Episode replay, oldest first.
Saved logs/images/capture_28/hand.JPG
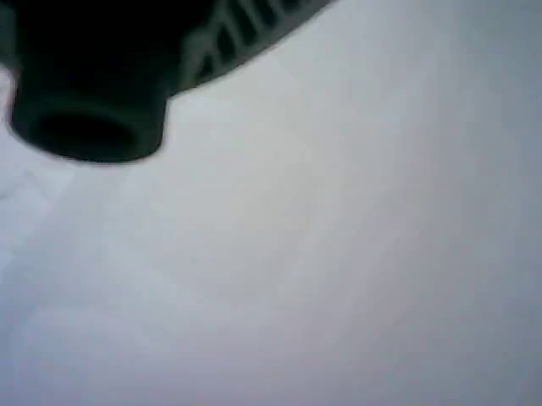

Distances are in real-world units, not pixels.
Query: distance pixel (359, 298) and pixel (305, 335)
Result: 4.5cm.
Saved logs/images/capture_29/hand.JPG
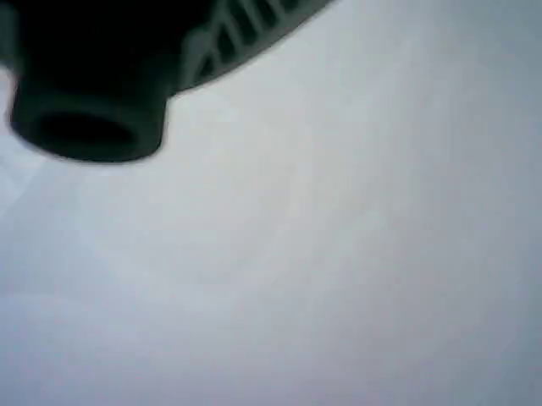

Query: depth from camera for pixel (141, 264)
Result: 25.2cm.
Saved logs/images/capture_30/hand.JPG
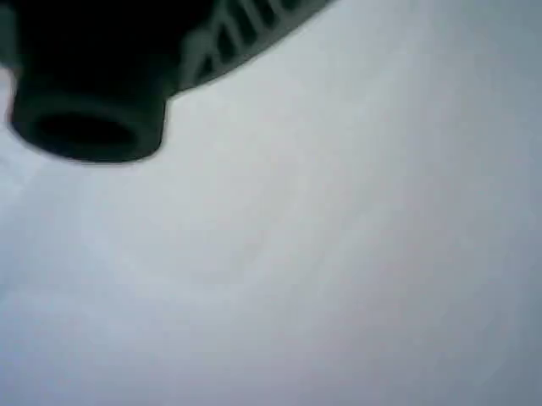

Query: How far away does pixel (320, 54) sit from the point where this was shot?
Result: 24.5cm.
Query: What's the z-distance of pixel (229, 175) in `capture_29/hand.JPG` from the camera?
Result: 25.0cm.
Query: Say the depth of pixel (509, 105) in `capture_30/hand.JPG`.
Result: 25.6cm.
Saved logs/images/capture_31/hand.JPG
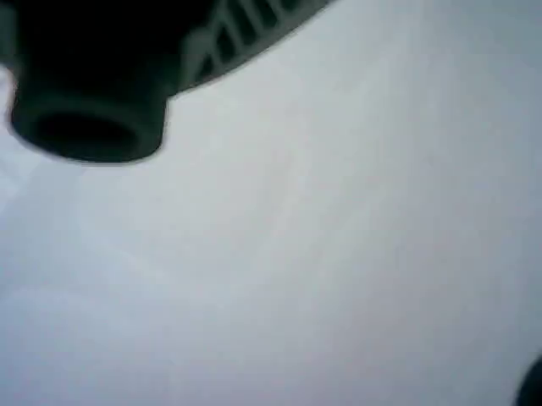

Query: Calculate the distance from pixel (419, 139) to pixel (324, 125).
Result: 6.4cm.
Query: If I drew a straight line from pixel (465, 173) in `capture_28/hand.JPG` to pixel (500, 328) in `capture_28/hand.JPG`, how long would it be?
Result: 11.6cm.
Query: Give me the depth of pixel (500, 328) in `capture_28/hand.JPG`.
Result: 27.5cm.
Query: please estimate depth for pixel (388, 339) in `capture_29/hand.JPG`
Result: 26.9cm.
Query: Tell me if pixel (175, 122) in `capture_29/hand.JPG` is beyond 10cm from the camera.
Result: Yep.
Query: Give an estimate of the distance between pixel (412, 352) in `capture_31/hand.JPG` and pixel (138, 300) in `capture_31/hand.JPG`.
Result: 19.1cm.
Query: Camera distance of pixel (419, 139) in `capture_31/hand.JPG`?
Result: 25.3cm.
